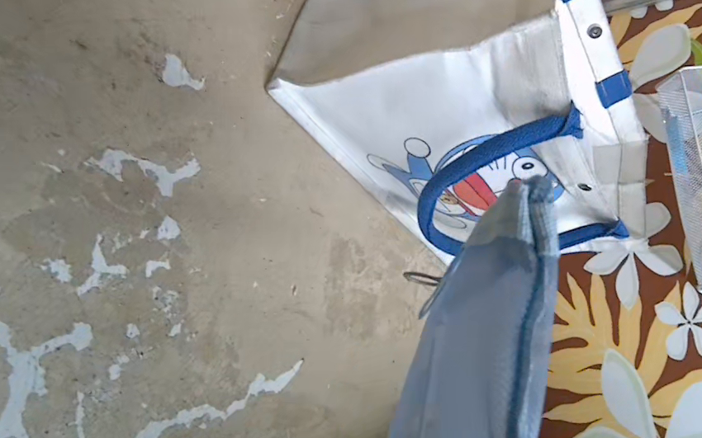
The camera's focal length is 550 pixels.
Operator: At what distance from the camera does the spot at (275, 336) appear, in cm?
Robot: 45.3 cm
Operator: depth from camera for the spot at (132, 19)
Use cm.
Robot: 39.1 cm
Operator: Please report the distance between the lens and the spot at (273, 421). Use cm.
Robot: 44.5 cm
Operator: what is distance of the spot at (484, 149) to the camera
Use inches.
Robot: 15.8 in
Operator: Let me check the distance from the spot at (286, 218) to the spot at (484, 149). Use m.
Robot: 0.166 m
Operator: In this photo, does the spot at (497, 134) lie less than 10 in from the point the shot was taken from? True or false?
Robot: False
